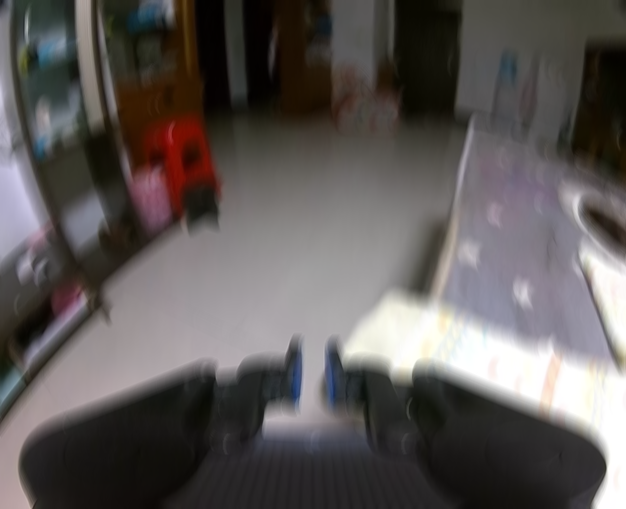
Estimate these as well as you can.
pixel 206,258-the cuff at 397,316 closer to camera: cuff at 397,316
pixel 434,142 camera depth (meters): 2.90
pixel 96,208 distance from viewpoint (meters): 1.32
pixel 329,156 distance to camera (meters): 2.39
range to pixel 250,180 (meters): 2.03
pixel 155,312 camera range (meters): 1.06
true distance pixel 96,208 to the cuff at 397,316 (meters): 1.69
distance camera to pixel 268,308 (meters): 1.09
